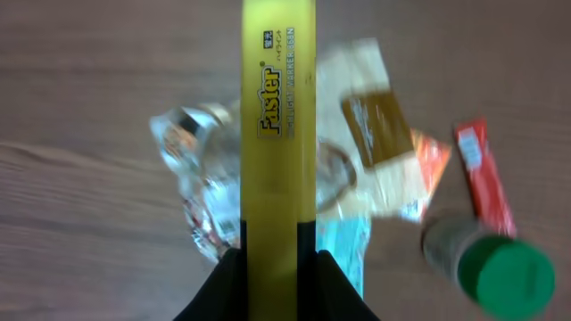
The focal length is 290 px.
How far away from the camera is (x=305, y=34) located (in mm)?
88

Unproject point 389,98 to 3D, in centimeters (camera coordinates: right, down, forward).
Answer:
(10.0, -5.7, 27.0)

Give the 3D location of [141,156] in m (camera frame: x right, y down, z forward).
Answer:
(-0.138, -0.003, 0.281)

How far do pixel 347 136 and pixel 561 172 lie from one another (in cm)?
25.1

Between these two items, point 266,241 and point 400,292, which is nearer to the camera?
point 266,241

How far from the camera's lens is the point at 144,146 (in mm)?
280

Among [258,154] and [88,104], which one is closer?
[258,154]

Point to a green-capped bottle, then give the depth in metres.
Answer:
[501,274], 0.229 metres

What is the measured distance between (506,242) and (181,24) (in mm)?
340

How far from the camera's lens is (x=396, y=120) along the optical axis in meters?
0.269

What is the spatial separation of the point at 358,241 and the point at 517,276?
4.96 inches

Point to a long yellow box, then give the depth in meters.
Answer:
[277,134], 0.085 meters

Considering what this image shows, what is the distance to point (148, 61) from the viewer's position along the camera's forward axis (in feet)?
0.887

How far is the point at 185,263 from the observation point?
0.296 m

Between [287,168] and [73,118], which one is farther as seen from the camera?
[73,118]

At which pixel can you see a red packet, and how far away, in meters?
(483, 174), 0.294 meters

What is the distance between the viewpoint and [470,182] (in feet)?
0.980

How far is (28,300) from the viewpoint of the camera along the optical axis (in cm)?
29.1

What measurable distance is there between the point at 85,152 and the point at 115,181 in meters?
0.039

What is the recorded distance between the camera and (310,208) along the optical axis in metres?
0.087
